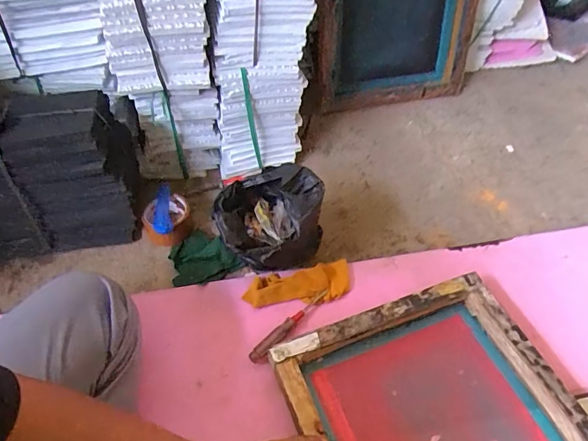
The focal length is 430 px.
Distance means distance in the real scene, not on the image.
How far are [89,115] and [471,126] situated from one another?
79.9 cm

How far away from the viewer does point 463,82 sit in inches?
41.22

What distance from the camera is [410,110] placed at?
40.52 inches

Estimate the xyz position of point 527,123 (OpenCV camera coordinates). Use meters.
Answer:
(0.520, -0.218, 0.998)

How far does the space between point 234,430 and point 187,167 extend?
51.7cm

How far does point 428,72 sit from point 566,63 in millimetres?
377

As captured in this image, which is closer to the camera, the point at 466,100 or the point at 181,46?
the point at 181,46

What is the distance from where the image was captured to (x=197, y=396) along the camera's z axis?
618mm

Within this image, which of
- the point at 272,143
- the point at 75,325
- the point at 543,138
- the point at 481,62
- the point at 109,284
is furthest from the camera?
the point at 481,62

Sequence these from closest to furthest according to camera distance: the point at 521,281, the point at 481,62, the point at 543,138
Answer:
the point at 521,281
the point at 543,138
the point at 481,62

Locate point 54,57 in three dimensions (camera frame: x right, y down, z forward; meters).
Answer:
(-0.405, -0.275, 0.715)

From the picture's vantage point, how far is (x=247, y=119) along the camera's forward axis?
814mm

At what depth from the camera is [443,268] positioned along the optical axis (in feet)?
2.47

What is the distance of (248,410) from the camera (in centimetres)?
61.1

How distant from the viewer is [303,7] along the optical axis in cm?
68.1

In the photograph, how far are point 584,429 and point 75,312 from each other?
65.6cm

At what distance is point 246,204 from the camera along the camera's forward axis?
725mm

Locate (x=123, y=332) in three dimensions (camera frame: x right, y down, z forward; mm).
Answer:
(-217, 142, 540)

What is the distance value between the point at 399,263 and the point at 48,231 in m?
0.61

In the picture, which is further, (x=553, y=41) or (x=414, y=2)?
(x=553, y=41)

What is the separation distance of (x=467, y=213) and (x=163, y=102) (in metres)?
0.60

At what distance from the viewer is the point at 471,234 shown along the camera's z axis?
82.9cm

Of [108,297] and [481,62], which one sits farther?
[481,62]
